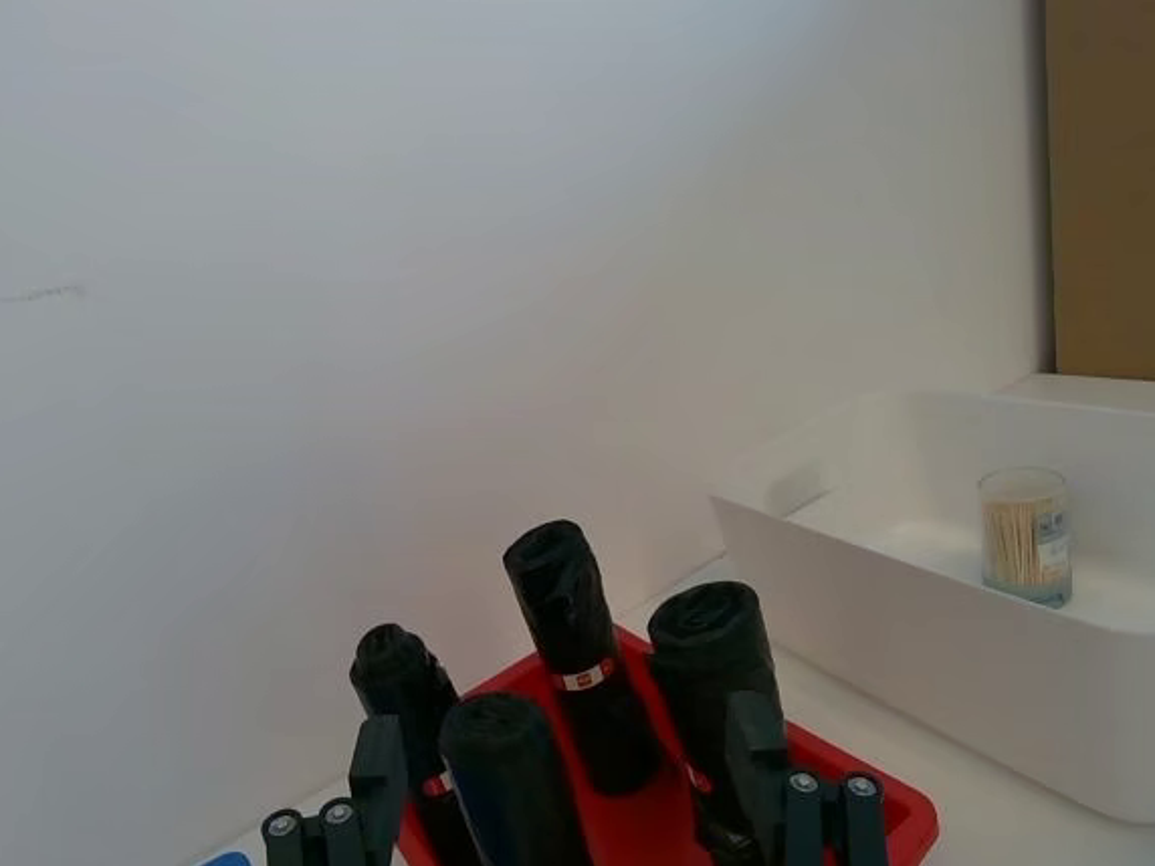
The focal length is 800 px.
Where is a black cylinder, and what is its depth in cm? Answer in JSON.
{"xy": [554, 572], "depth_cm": 39.5}
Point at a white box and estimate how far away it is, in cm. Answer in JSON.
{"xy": [849, 519], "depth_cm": 61.2}
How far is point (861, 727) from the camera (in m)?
0.457
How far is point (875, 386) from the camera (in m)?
0.738
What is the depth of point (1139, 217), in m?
0.724
